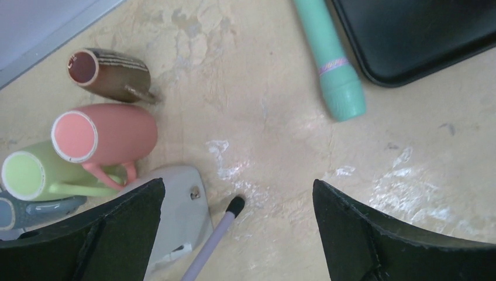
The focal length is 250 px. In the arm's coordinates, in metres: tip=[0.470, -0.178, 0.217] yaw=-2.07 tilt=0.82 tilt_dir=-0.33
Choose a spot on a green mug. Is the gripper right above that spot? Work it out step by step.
Green mug: at (40, 178)
Going straight down, the gripper lands at: (268, 155)
Gap right in the picture ≈ -0.246 m
Gap up in the picture ≈ -0.023 m
Picture right, in the arm's axes = (cos(yaw), sin(yaw)) = (cos(-2.07), sin(-2.07)) = (-0.479, -0.878)
Picture up, in the arm's axes = (-sin(yaw), cos(yaw)) = (0.878, -0.479)
Move = gap right × picture right + gap up × picture up = -0.246 × (-0.479, -0.878) + (-0.023) × (0.878, -0.479) = (0.098, 0.227) m
Goal = tip + move = (0.470, -0.178) + (0.098, 0.227) = (0.568, 0.049) m
Length of the move = √(0.098² + 0.227²) = 0.247 m
Lined up (within 0.02 m)? 0.247 ≥ 0.02, so no
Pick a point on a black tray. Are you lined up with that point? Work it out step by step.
Black tray: at (412, 36)
Going straight down, the gripper lands at: (268, 155)
Gap right in the picture ≈ 0.176 m
Gap up in the picture ≈ 0.151 m
Picture right, in the arm's axes = (cos(yaw), sin(yaw)) = (cos(-2.07), sin(-2.07)) = (-0.479, -0.878)
Picture up, in the arm's axes = (-sin(yaw), cos(yaw)) = (0.878, -0.479)
Move = gap right × picture right + gap up × picture up = 0.176 × (-0.479, -0.878) + 0.151 × (0.878, -0.479) = (0.048, -0.227) m
Goal = tip + move = (0.470, -0.178) + (0.048, -0.227) = (0.518, -0.405) m
Length of the move = √(0.048² + (-0.227)²) = 0.232 m
Lined up (within 0.02 m)? 0.232 ≥ 0.02, so no
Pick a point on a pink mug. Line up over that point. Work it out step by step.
Pink mug: at (104, 133)
Going straight down, the gripper lands at: (268, 155)
Gap right in the picture ≈ -0.172 m
Gap up in the picture ≈ 0.028 m
Picture right, in the arm's axes = (cos(yaw), sin(yaw)) = (cos(-2.07), sin(-2.07)) = (-0.479, -0.878)
Picture up, in the arm's axes = (-sin(yaw), cos(yaw)) = (0.878, -0.479)
Move = gap right × picture right + gap up × picture up = -0.172 × (-0.479, -0.878) + 0.028 × (0.878, -0.479) = (0.107, 0.138) m
Goal = tip + move = (0.470, -0.178) + (0.107, 0.138) = (0.577, -0.040) m
Length of the move = √(0.107² + 0.138²) = 0.175 m
Lined up already (within 0.02 m)? 0.175 ≥ 0.02, so no
